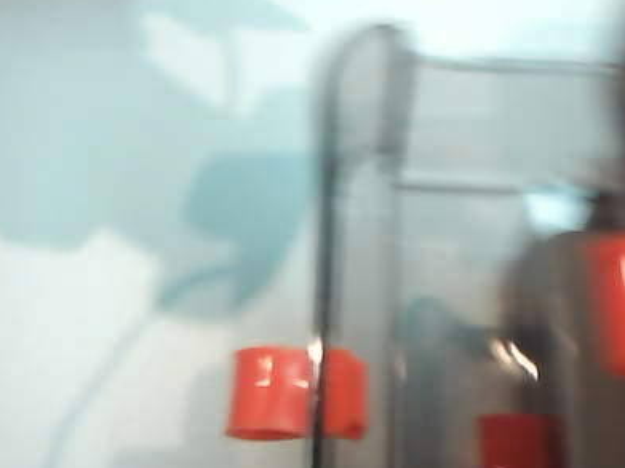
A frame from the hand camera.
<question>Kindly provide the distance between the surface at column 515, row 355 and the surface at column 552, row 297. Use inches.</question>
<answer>About 0.9 inches apart.</answer>
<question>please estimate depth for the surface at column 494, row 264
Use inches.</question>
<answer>Close to 8.9 inches.</answer>
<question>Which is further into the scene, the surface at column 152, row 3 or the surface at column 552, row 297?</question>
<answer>The surface at column 152, row 3 is the farther one.</answer>
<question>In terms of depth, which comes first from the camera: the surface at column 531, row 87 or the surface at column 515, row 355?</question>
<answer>Going with the surface at column 515, row 355.</answer>
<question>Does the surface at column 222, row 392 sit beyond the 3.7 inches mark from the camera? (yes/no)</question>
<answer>Yes</answer>
